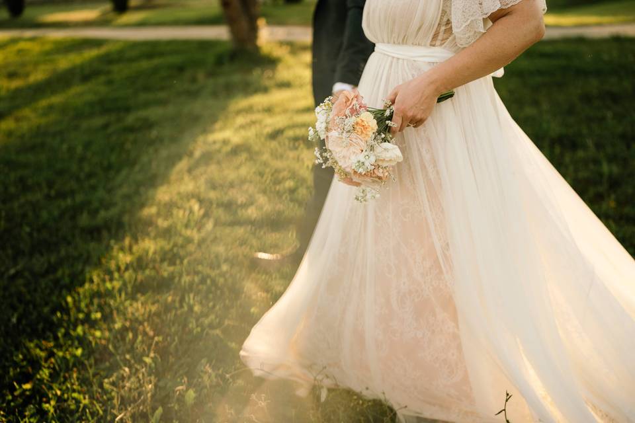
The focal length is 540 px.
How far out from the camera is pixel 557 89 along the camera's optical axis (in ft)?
21.5

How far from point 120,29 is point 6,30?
426 centimetres

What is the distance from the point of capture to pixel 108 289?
346cm

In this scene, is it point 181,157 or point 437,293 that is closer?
point 437,293

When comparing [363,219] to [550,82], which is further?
[550,82]

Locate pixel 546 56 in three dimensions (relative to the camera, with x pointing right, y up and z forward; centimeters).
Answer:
(347, 235, 811)

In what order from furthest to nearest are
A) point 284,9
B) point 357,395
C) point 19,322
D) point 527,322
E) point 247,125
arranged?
point 284,9 → point 247,125 → point 19,322 → point 357,395 → point 527,322

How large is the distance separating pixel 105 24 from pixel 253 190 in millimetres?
16185

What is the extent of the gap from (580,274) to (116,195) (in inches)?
156

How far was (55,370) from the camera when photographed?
9.43 feet

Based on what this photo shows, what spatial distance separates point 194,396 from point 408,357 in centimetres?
106

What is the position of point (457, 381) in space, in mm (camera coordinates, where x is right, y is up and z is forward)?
(588, -713, 2254)

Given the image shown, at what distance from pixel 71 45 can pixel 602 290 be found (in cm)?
1329

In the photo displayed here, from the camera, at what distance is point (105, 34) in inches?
583

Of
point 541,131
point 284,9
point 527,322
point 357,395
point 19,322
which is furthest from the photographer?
point 284,9

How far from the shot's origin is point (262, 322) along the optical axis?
2682 mm

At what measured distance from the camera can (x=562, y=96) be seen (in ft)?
20.4

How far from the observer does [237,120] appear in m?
6.48

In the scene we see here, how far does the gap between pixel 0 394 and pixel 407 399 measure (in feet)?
6.80

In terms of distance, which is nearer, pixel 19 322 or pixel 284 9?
pixel 19 322

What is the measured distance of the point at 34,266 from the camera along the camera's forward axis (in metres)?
3.85

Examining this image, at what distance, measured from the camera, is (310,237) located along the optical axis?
3416 millimetres

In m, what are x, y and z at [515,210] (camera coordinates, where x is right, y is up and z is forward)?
(0.77, 0.00, 2.08)
